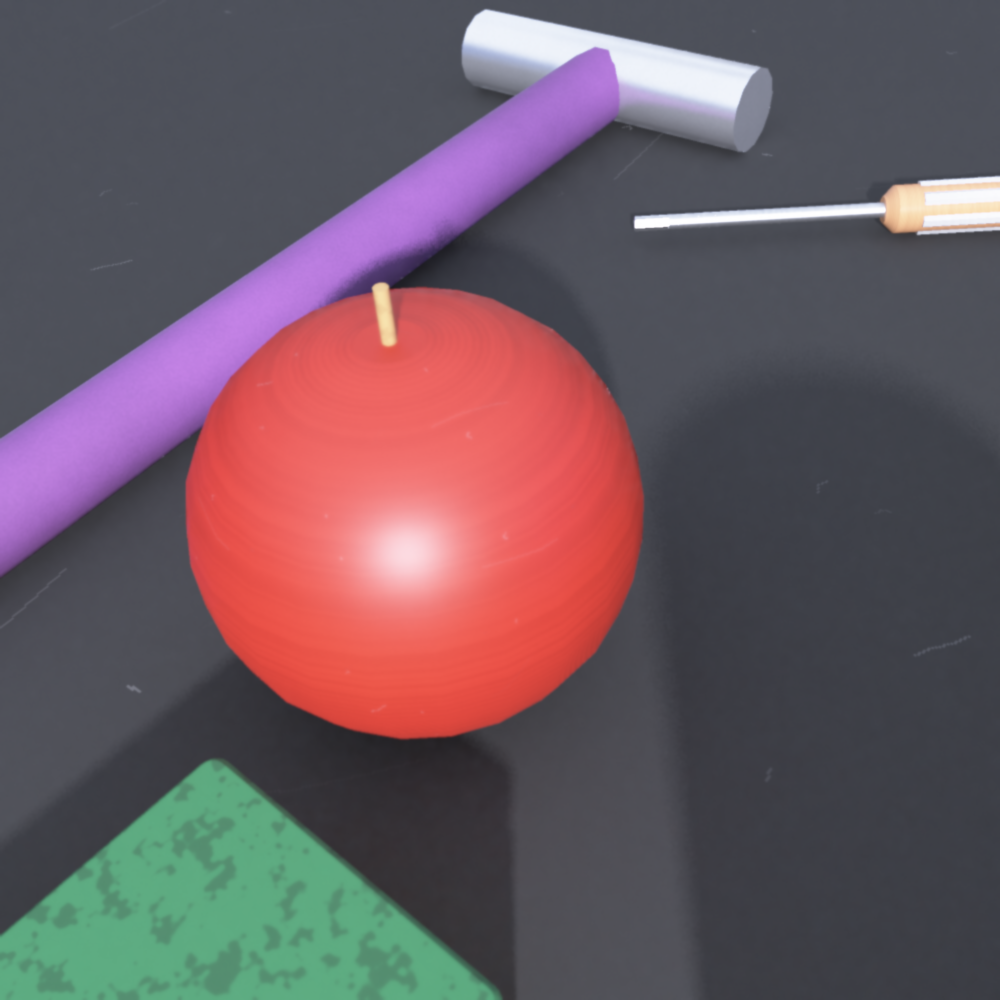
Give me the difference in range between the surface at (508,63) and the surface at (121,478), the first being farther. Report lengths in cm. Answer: about 13.7 cm
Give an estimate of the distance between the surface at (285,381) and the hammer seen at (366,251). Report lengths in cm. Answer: about 13.7 cm
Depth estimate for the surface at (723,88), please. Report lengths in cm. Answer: about 36.3 cm
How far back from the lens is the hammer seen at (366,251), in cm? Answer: about 31.1 cm
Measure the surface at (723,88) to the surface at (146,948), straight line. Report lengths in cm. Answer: about 30.7 cm
